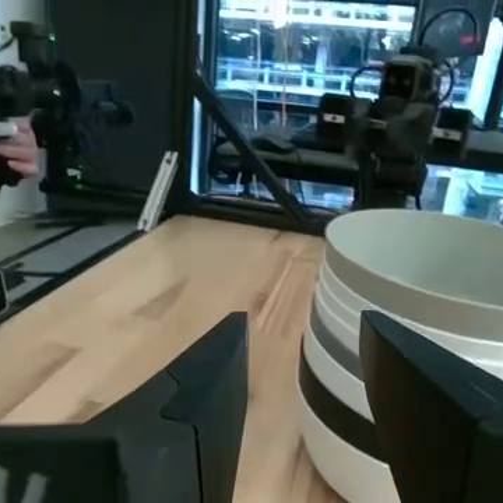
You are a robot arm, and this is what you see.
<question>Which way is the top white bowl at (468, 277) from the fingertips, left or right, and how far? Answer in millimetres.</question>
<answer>right 134 mm</answer>
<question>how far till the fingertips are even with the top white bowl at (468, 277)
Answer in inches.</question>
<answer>around 7.9 in</answer>
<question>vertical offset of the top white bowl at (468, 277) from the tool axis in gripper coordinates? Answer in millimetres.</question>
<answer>down 74 mm</answer>
